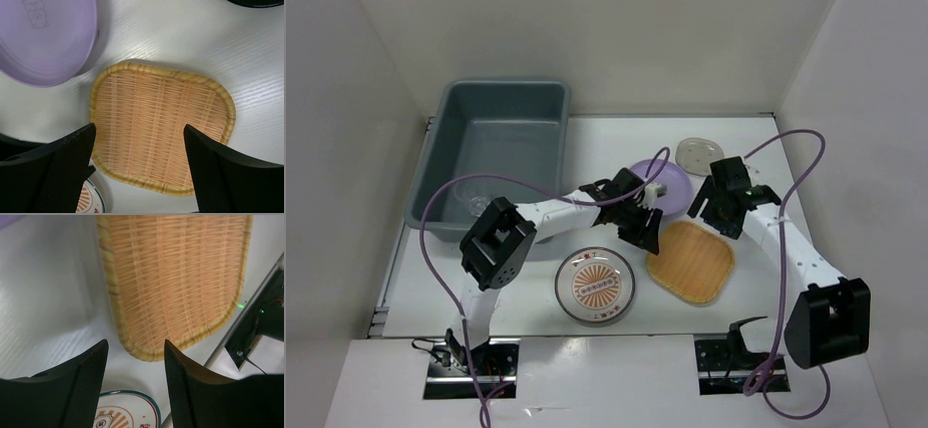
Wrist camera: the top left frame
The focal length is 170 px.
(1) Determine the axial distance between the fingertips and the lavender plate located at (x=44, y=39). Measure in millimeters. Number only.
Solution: 151
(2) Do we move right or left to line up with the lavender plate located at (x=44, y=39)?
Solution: left
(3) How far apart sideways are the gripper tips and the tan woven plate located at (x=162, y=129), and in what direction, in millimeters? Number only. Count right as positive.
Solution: +30
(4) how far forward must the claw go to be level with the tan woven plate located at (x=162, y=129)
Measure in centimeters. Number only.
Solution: 5.8
